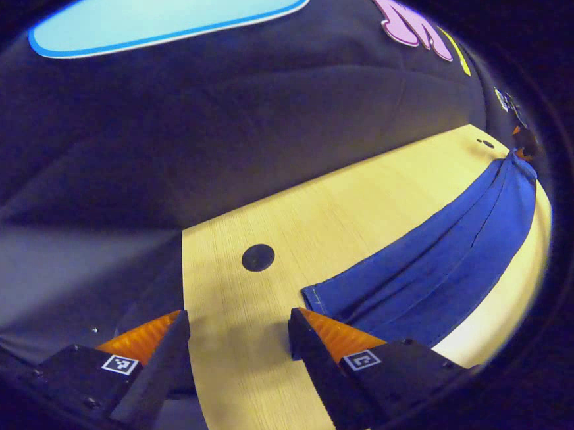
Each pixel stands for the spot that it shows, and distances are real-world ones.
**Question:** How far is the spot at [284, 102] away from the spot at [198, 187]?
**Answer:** 19.2 cm

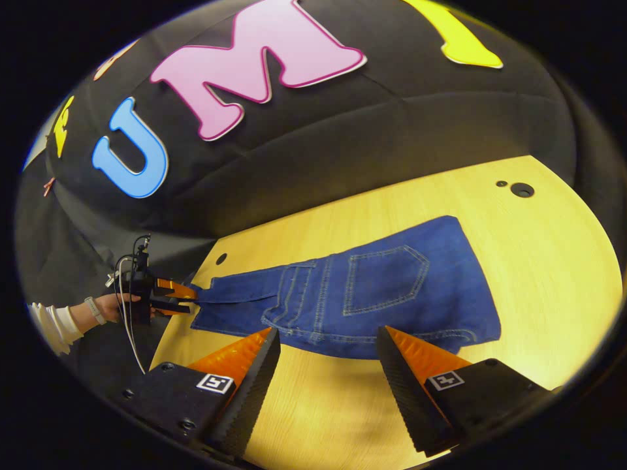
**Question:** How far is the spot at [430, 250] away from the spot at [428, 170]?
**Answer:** 23.6 cm

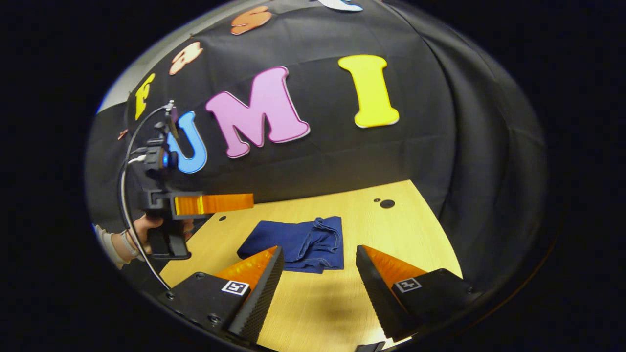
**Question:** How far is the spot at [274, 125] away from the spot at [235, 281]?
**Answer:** 53.2 cm

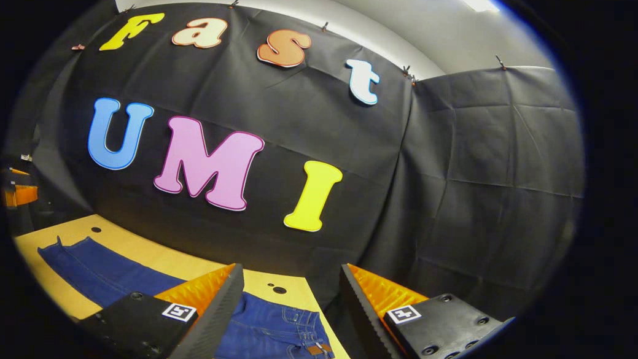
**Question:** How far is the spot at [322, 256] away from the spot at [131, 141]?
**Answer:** 98.5 cm

